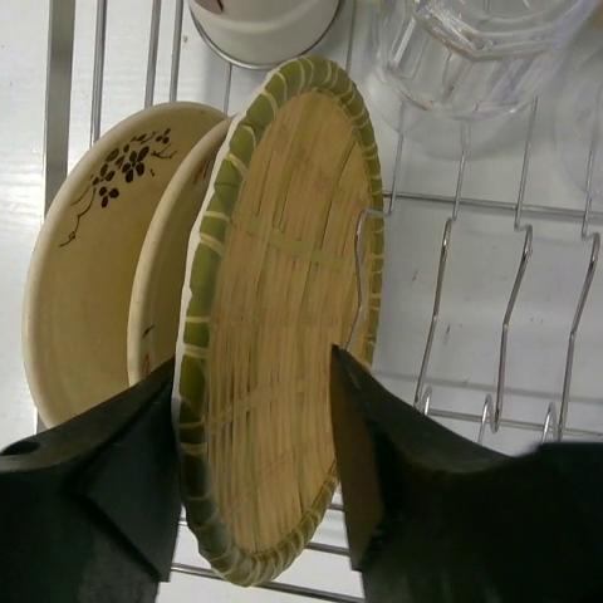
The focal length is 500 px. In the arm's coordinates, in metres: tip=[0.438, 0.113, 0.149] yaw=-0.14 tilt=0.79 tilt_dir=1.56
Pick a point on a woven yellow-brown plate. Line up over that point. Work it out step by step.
Woven yellow-brown plate: at (269, 294)
Going straight down, the gripper lands at: (263, 360)
Error right in the image: about 0.000 m
Error up in the image: about 0.019 m
Image right, in the arm's axes = (cos(yaw), sin(yaw)) = (cos(-0.14), sin(-0.14)) = (0.990, -0.140)
Image up, in the arm's axes = (-sin(yaw), cos(yaw)) = (0.140, 0.990)
Move = error right * image right + error up * image up = 0.000 * (0.990, -0.140) + 0.019 * (0.140, 0.990) = (0.003, 0.019) m
Target = tip + move = (0.438, 0.113) + (0.003, 0.019) = (0.441, 0.132) m
Length of the move = sqrt(0.003^2 + 0.019^2) = 0.019 m
Lined up before moving (within 0.02 m)? 0.019 < 0.02, so yes
